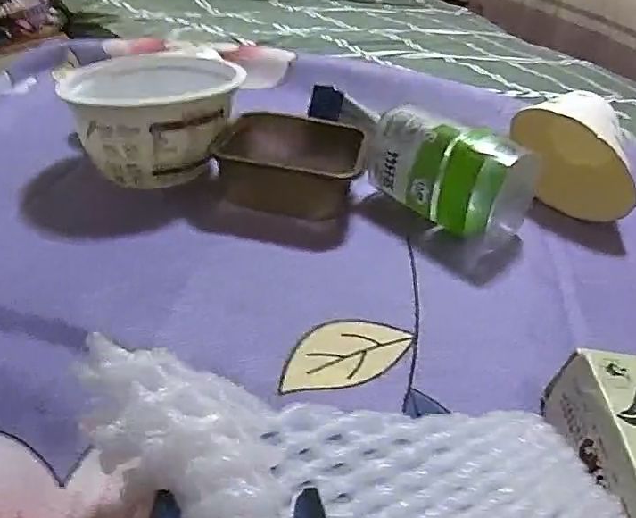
The estimated depth of point <512, 378> from the camera is 18 cm.
The range from the camera to point <399, 398> is 17 cm.
From the look of it, point <113, 296> is 19 cm from the camera.
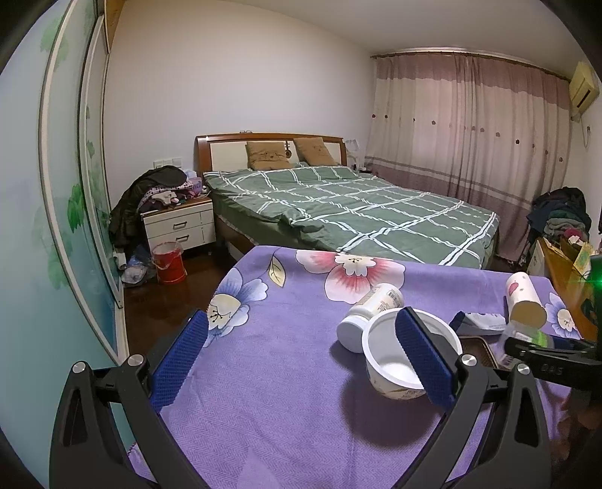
The estimated depth of point <245, 415> from the camera is 15 cm.
The range from the camera to point <252, 414> is 15 cm.
From the look of it, point <484, 159> is 195 cm from the camera.
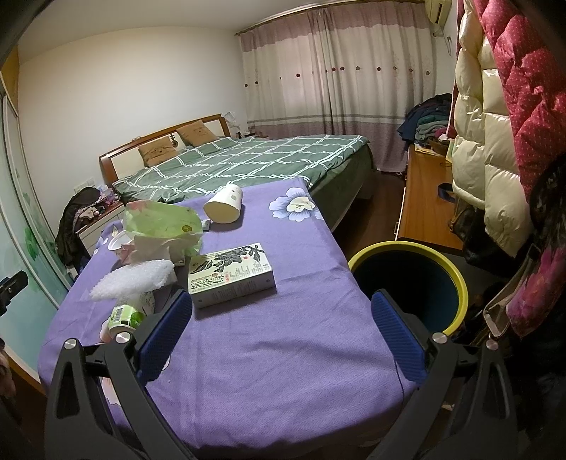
The estimated depth of point <334, 212> from the camera is 131 cm.
The range from the camera to point <422, 158> is 128 cm.
From the look of it, point <179, 149> is 237 cm from the camera.
